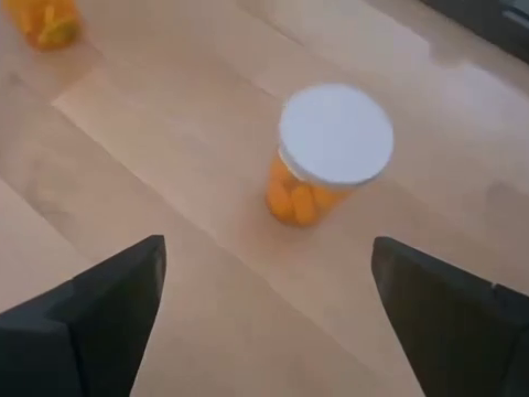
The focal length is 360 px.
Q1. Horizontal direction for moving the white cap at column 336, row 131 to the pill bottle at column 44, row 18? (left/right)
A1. Left

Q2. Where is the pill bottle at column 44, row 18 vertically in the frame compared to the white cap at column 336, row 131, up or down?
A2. Up

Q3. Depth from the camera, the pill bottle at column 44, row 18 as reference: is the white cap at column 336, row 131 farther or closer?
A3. Closer

